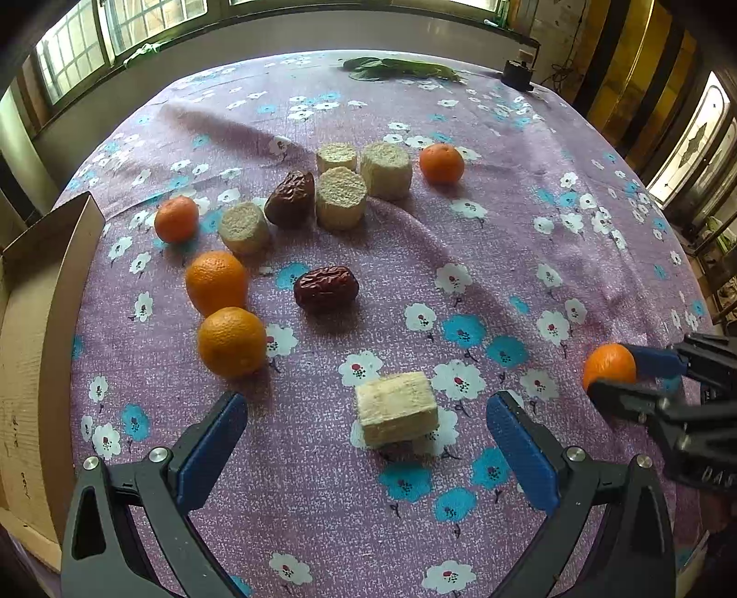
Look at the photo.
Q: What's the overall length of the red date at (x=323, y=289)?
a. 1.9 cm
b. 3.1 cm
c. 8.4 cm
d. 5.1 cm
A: b. 3.1 cm
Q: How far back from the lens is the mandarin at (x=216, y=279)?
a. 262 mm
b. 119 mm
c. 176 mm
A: b. 119 mm
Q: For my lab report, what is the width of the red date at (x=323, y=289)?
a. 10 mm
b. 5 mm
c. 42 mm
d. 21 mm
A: d. 21 mm
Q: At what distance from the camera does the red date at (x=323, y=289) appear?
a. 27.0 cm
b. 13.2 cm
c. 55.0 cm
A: b. 13.2 cm
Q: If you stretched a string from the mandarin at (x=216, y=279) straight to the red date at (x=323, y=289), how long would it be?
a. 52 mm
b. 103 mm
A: a. 52 mm
